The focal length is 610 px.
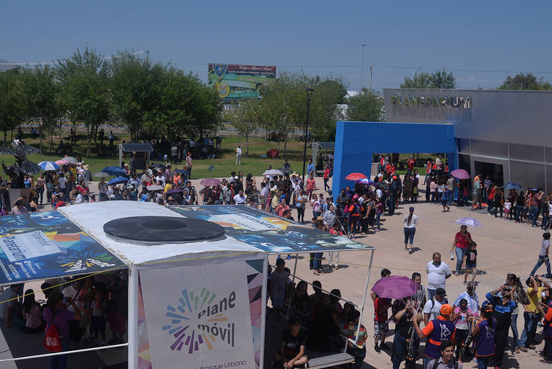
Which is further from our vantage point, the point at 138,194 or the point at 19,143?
the point at 19,143

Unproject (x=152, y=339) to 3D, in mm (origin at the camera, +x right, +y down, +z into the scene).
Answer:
(-1589, 2002, 7677)

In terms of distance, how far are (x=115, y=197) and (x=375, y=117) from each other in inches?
1604

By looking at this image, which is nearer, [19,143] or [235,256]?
[235,256]

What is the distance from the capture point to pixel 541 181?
93.5 feet

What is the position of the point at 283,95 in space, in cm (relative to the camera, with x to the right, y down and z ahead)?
(51, -754, 5319)

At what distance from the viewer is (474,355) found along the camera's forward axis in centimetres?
1185

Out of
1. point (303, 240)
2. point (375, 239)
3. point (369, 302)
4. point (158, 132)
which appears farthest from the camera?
point (158, 132)

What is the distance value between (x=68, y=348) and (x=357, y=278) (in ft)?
32.7

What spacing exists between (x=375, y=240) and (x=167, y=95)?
28.3m

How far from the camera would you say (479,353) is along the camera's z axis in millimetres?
10809

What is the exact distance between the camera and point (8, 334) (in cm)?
987

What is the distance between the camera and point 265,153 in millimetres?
54535

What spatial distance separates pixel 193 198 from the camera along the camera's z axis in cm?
2485

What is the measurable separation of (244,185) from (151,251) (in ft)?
74.1

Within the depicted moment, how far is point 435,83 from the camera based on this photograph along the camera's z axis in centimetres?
7711

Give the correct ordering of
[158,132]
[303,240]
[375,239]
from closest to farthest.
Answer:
[303,240], [375,239], [158,132]

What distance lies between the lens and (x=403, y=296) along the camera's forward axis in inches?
419

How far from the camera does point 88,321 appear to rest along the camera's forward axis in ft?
31.3

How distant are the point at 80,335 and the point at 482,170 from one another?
2621cm

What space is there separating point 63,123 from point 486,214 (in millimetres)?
37029

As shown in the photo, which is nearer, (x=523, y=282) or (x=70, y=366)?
(x=70, y=366)

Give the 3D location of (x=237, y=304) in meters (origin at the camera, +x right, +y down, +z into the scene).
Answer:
(-0.53, 1.65, 8.35)
